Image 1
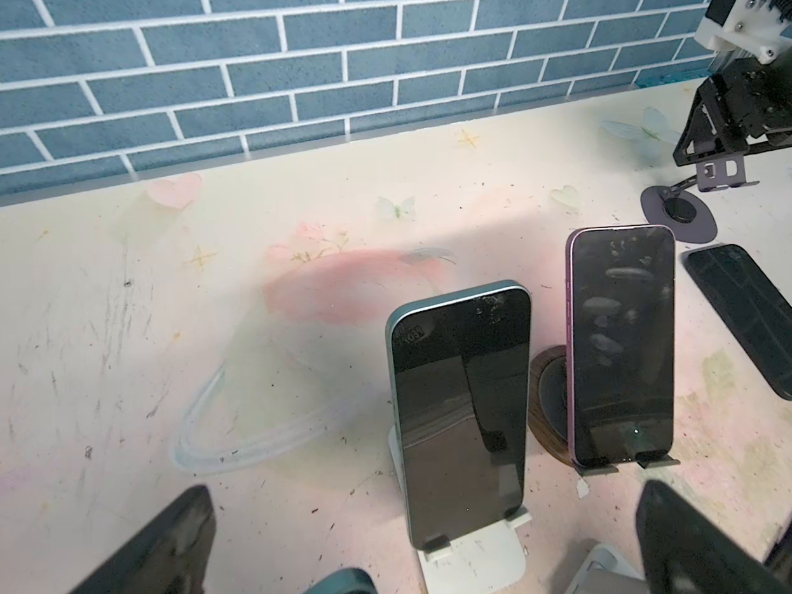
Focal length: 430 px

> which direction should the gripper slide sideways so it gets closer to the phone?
right
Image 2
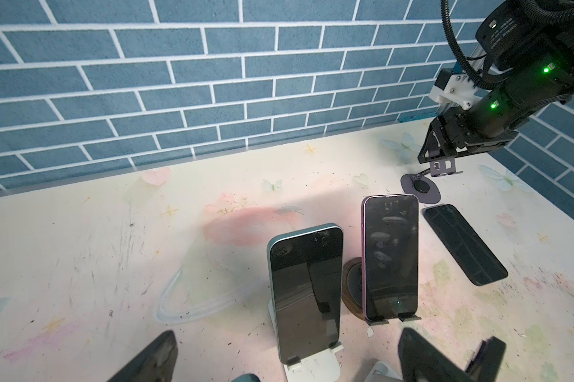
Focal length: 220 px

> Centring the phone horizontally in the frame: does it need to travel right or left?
left
